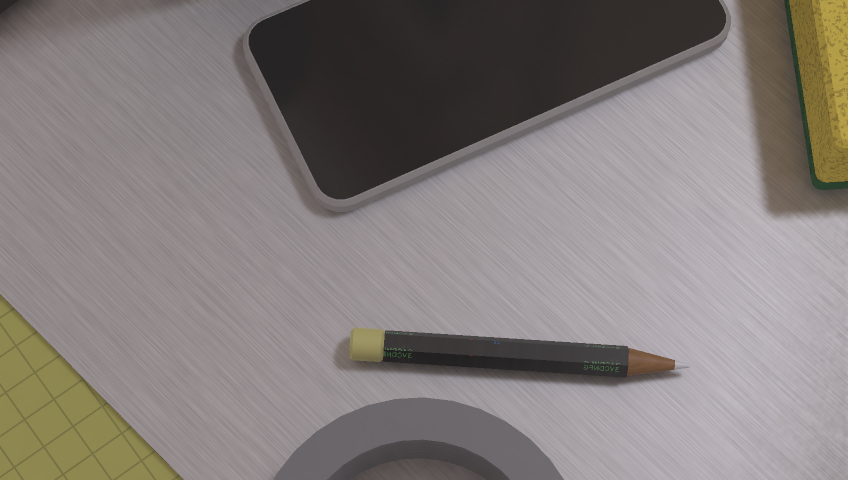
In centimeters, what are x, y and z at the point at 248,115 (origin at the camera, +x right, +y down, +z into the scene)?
(-6.0, -4.3, 68.5)

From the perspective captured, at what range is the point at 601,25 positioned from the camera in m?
0.69

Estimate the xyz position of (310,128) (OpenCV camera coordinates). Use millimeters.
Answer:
(-38, -38, 674)

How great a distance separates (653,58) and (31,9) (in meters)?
0.22

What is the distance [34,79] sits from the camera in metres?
0.69

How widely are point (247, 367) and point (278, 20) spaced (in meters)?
0.12

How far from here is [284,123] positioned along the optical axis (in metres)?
0.68

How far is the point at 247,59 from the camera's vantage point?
68.5 centimetres

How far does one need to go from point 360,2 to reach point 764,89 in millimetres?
142

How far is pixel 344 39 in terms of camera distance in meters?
0.69

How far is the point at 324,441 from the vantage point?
621 mm

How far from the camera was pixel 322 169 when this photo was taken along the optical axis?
26.34 inches

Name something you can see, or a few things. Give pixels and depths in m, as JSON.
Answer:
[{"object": "phone", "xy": [451, 77], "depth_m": 0.681}]

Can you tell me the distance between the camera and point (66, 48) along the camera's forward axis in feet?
2.27

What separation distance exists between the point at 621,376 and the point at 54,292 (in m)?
0.19
